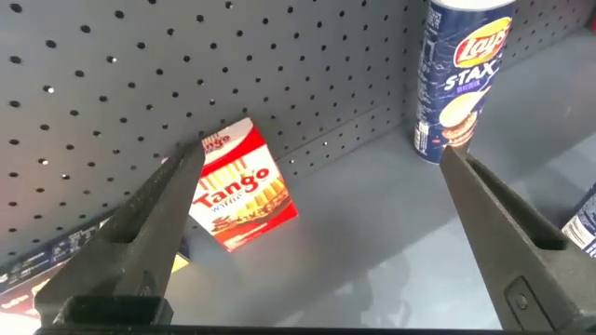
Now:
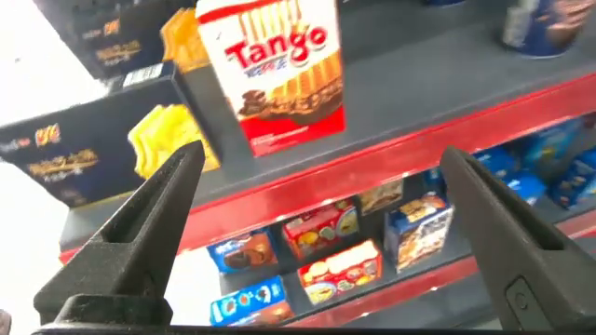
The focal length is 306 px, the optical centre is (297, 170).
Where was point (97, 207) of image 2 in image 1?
out of view
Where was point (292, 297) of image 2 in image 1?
out of view
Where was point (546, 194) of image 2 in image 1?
hidden
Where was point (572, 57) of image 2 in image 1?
out of view
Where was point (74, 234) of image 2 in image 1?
out of view
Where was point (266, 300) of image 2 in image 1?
out of view
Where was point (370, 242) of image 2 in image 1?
out of view
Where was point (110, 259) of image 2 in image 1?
on the gripper
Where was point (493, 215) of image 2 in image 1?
on the gripper
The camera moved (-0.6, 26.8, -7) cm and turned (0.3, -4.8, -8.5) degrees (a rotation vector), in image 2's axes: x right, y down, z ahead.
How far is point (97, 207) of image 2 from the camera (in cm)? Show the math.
Same point in image 1: out of view, so can't triangulate
Depth by eye ≈ 30.5 cm
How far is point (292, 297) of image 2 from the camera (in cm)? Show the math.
Same point in image 1: out of view, so can't triangulate
Depth by eye ≈ 60.4 cm
